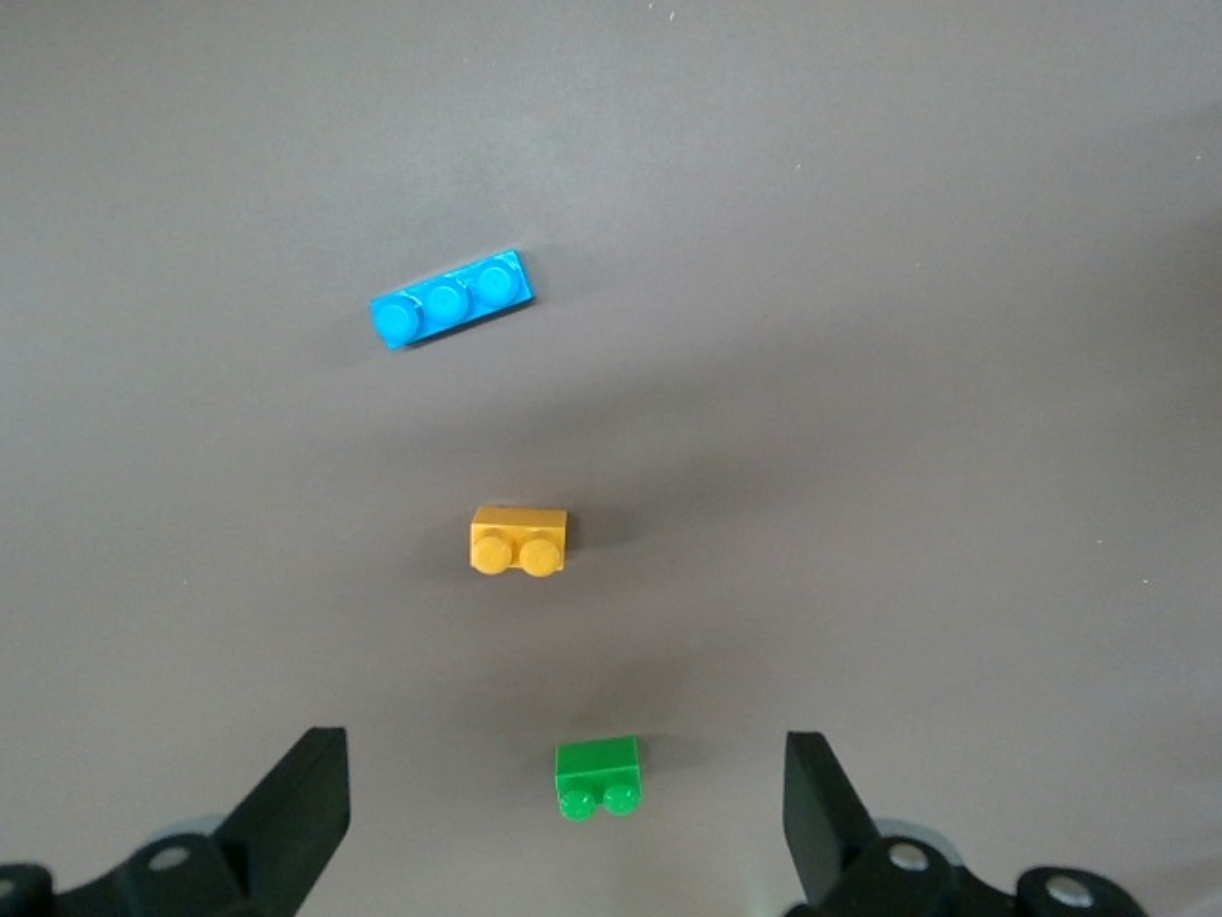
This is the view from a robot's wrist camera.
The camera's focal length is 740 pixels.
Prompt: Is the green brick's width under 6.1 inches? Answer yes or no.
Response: Yes

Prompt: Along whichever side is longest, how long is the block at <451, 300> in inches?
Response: Somewhere around 3.7 inches.

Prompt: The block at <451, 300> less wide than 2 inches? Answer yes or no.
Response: Yes

